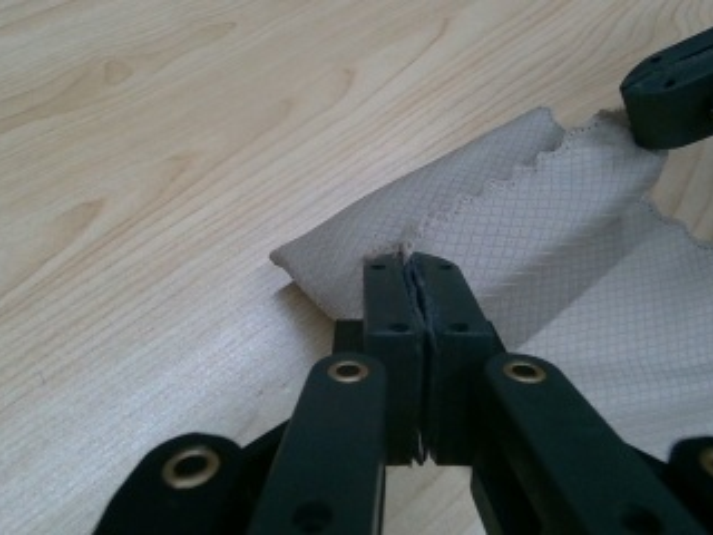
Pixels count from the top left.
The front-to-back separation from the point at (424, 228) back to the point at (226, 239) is 5 centimetres.
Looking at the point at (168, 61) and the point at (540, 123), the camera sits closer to the point at (540, 123).
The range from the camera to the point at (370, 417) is 6 centimetres.
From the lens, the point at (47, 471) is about 12 centimetres away.
